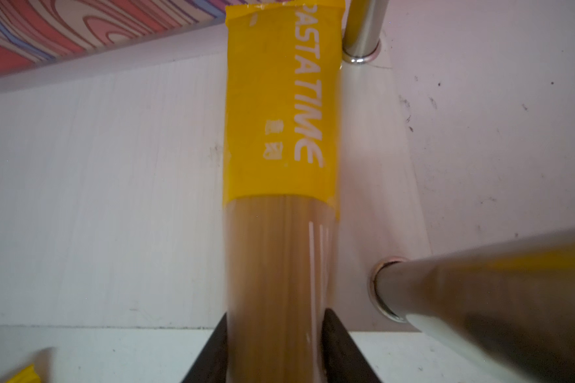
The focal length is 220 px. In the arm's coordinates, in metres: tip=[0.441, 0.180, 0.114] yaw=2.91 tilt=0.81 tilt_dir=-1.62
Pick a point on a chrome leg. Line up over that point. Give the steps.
Chrome leg: pixel (360, 30)
Going straight down, the gripper lands at: (272, 321)
Gap right in the image ≈ 0.058 m
Gap up in the image ≈ 0.161 m
Image right, in the arm's axes = (cos(yaw), sin(yaw)) = (cos(2.91), sin(2.91)) = (-0.973, 0.230)
Image up, in the arm's axes = (-sin(yaw), cos(yaw)) = (-0.230, -0.973)
Move = gap right * image right + gap up * image up = 0.058 * (-0.973, 0.230) + 0.161 * (-0.230, -0.973) = (-0.093, -0.143) m
Goal = tip + move = (0.441, 0.180) + (-0.093, -0.143) = (0.348, 0.037) m
Distance to move = sqrt((-0.093)^2 + (-0.143)^2) = 0.171 m
Lined up before the move (within 0.02 m)? 0.171 >= 0.02, so no
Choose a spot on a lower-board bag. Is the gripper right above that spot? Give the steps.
Lower-board bag: pixel (279, 119)
Going straight down, the gripper lands at: (272, 321)
Gap right in the image ≈ 0.004 m
Gap up in the image ≈ 0.095 m
Image right, in the arm's axes = (cos(yaw), sin(yaw)) = (cos(2.91), sin(2.91)) = (-0.973, 0.230)
Image up, in the arm's axes = (-sin(yaw), cos(yaw)) = (-0.230, -0.973)
Move = gap right * image right + gap up * image up = 0.004 * (-0.973, 0.230) + 0.095 * (-0.230, -0.973) = (-0.026, -0.092) m
Goal = tip + move = (0.441, 0.180) + (-0.026, -0.092) = (0.415, 0.088) m
Distance to move = sqrt((-0.026)^2 + (-0.092)^2) = 0.096 m
Lined up (within 0.02 m)? 0.096 >= 0.02, so no
